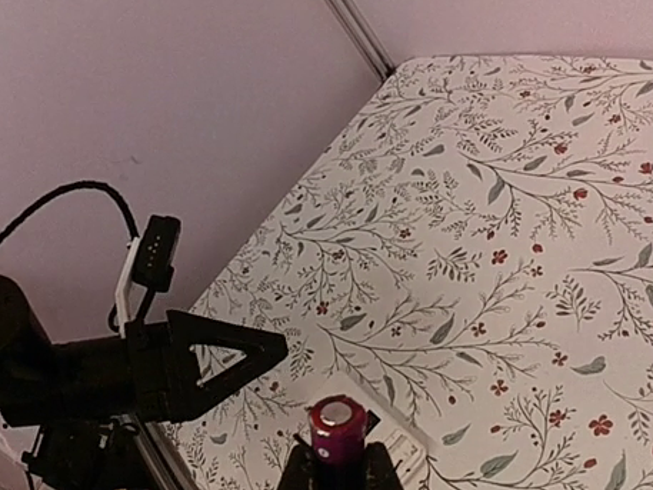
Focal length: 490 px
1. For this image, determine the depth of pixel column 490, row 107. Reply in plain English.
It's roughly 603 millimeters from the lens.
2. Please tell me the depth of pixel column 489, row 66 as seen from the camera. Reply in plain English.
I'd say 662 millimeters.
3. From this vantage point, how far off is pixel column 513, row 267? Reply in plain English.
437 millimeters, roughly.
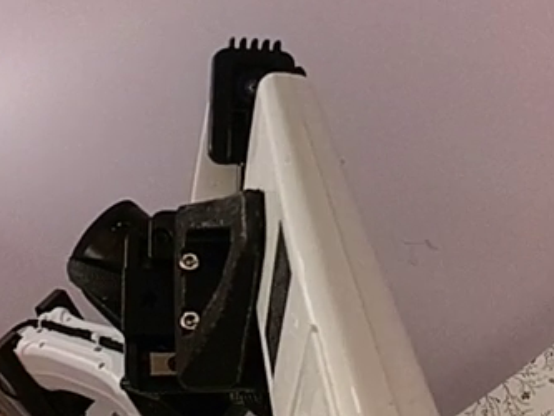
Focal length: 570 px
4. For this image, determine the depth of pixel column 286, row 29. Reply in plain English.
It's roughly 653 millimeters from the lens.
5. Please tell me the depth of pixel column 398, row 378 as seen from the camera. Reply in plain English.
I'd say 81 millimeters.
6. From this vantage point, how far off is pixel column 103, row 17? Reply in plain English.
644 millimeters, roughly.
